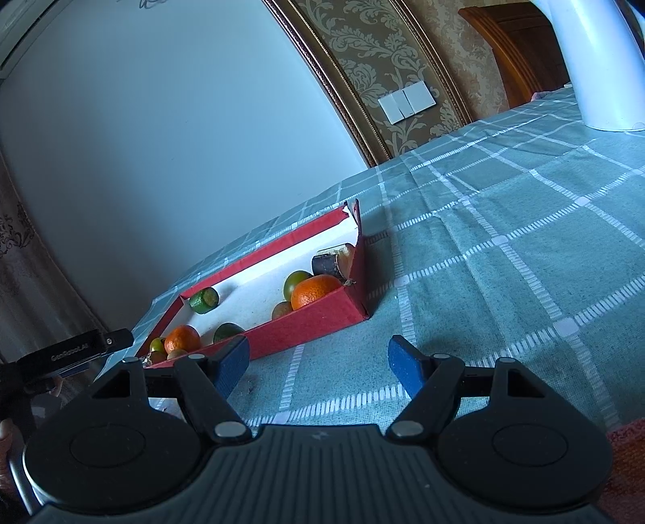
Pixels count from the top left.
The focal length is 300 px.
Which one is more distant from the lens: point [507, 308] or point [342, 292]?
Point [342, 292].
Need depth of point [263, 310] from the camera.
33.0 cm.
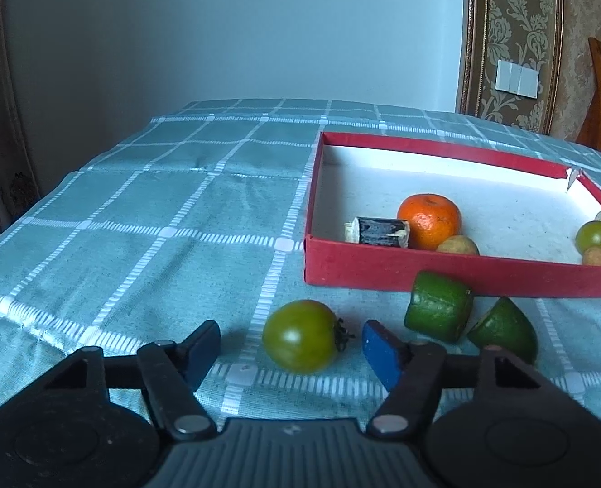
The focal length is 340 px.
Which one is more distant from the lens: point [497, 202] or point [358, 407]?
Point [497, 202].
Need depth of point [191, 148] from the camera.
38.9 cm.
